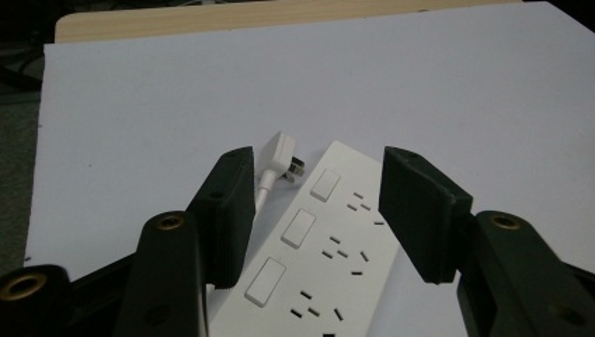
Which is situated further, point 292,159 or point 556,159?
point 556,159

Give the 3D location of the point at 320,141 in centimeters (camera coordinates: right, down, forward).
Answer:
(2.2, -2.7, 29.4)

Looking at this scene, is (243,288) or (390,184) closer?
(390,184)

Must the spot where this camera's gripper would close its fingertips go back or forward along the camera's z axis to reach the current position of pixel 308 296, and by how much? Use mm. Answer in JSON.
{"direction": "forward", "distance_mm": 79}

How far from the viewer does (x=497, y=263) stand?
2.38 inches

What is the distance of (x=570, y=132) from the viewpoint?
1.176ft

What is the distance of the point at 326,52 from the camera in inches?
14.57

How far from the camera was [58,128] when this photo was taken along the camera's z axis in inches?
10.43

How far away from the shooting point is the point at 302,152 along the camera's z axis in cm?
28.5

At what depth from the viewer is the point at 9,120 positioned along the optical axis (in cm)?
101.6

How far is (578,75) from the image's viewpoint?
43.2 centimetres

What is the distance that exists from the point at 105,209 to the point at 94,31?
24.1cm

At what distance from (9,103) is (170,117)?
1.184 m

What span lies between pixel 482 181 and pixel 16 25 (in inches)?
62.07

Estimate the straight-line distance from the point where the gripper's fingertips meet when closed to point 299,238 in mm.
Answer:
107

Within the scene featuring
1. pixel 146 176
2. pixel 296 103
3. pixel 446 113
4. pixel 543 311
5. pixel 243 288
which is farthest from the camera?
pixel 446 113

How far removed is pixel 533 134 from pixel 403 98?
15.6 centimetres

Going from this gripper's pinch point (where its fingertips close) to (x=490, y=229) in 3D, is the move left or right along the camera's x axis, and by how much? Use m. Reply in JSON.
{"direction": "right", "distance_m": 0.034}

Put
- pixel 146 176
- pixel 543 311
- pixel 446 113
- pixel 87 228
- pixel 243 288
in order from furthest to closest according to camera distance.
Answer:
pixel 446 113, pixel 146 176, pixel 87 228, pixel 243 288, pixel 543 311

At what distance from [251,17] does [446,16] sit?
0.301m

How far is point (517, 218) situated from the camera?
0.073 meters

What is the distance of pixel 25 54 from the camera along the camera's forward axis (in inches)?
44.74

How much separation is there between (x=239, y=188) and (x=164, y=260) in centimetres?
3.0

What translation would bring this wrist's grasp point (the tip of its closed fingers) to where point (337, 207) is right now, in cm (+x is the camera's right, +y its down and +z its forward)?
(2.1, 2.2, 11.9)

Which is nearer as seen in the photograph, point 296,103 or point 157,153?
point 157,153

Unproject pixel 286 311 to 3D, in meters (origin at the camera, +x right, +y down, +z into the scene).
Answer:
(-0.007, 0.087, 0.186)

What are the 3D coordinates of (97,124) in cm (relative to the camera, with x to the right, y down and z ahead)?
(-18.0, -4.0, 27.1)
